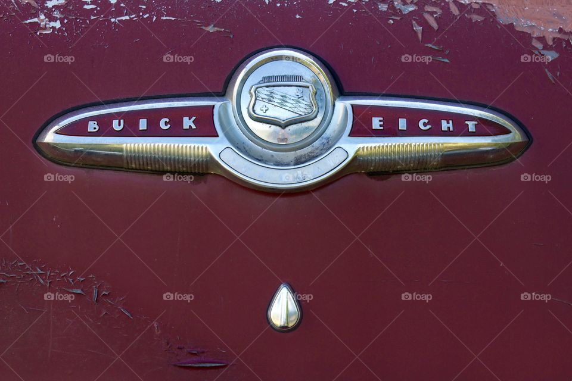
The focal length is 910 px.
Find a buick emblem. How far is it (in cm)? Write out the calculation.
Position in the image: (283, 131)
Endpoints: (40, 134), (522, 131)
Apparent span = √((522 − 40)² + (134 − 131)²) = 482 px
Physical span ≈ 42.6 cm
Distance = focal length × physical span ÷ apparent span = 910 × 42.6 ÷ 482 = 80.4 cm
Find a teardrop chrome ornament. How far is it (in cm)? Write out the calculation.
Position in the image: (284, 309)
Endpoints: (283, 331), (285, 283)
Apparent span = √((285 − 283)² + (331 − 283)²) = 48 px
Physical span ≈ 4.1 cm
Distance = focal length × physical span ÷ apparent span = 910 × 4.1 ÷ 48 = 77.7 cm
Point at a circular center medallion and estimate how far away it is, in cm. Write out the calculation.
Position in the image: (283, 100)
Endpoints: (277, 149), (288, 52)
Apparent span = √((288 − 277)² + (149 − 52)²) = 98 px
Physical span ≈ 8.6 cm
Distance = focal length × physical span ÷ apparent span = 910 × 8.6 ÷ 98 = 79.9 cm
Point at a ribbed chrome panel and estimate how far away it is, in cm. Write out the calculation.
Position in the image: (400, 156)
Endpoints: (357, 159), (442, 153)
Apparent span = √((442 − 357)² + (159 − 153)²) = 85 px
Physical span ≈ 7.5 cm
Distance = focal length × physical span ÷ apparent span = 910 × 7.5 ÷ 85 = 80.3 cm
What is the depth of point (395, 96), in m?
0.818
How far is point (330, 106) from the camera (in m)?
0.798
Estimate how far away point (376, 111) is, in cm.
80.8
